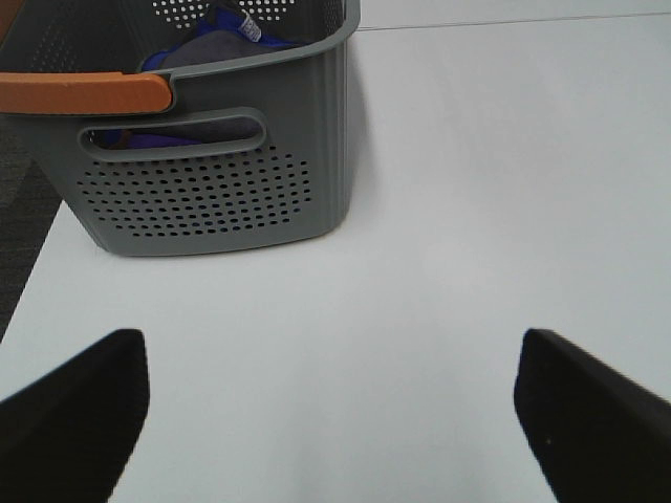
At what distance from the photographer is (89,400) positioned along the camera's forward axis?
3.67 inches

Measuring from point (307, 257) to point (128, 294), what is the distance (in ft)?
0.490

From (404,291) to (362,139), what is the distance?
18.6 cm

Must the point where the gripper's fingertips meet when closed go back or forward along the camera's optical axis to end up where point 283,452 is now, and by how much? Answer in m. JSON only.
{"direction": "forward", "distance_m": 0.219}

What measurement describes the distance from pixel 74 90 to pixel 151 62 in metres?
0.286

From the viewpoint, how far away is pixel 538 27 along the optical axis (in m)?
0.635

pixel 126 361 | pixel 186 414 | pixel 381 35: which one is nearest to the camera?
pixel 126 361

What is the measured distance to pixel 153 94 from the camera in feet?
0.979

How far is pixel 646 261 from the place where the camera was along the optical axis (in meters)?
0.414

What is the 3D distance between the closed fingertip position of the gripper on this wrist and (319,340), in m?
0.273

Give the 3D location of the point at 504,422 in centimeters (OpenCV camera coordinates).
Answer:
(11.2, 12.8, 34.2)

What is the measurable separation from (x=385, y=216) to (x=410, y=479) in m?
0.216

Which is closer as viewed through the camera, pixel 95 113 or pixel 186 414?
pixel 95 113

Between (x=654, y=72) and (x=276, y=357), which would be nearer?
(x=276, y=357)

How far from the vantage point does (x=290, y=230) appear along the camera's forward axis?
16.88 inches

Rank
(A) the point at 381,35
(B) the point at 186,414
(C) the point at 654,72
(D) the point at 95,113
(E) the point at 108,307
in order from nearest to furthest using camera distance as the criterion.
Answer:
(D) the point at 95,113 < (B) the point at 186,414 < (E) the point at 108,307 < (C) the point at 654,72 < (A) the point at 381,35

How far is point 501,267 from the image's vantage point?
418 mm

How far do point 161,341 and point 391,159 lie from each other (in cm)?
26.6

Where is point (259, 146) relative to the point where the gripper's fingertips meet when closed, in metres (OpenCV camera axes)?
(-0.049, -0.087, 0.225)

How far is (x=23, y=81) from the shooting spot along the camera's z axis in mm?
291

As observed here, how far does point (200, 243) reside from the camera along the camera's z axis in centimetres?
42.8

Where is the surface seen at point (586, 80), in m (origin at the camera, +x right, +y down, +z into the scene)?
(0.273, -0.161, 0.565)

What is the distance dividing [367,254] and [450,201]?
9.4 cm

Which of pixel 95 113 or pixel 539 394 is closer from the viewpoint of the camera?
pixel 539 394

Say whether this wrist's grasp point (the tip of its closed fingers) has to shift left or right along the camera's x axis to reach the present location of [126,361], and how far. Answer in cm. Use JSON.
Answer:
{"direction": "left", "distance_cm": 4.2}

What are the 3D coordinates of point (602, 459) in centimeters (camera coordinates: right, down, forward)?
(4.6, 4.0, 8.9)

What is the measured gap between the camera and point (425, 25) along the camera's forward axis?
0.656 meters
